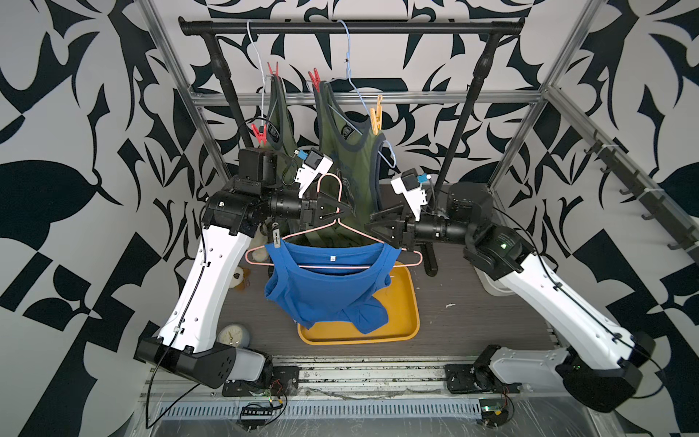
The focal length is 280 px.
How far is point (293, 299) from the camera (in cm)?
73.2
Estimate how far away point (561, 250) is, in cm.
88.2
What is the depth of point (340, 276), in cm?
65.5
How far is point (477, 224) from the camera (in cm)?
46.1
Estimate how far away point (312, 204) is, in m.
0.504
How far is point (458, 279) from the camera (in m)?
0.948
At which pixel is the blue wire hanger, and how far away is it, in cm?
(387, 151), 115.8 cm
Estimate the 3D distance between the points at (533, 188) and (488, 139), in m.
0.253
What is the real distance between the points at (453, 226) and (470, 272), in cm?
54.7
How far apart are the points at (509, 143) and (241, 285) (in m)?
1.152
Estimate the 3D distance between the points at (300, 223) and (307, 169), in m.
0.099
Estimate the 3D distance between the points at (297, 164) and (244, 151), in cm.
9.1
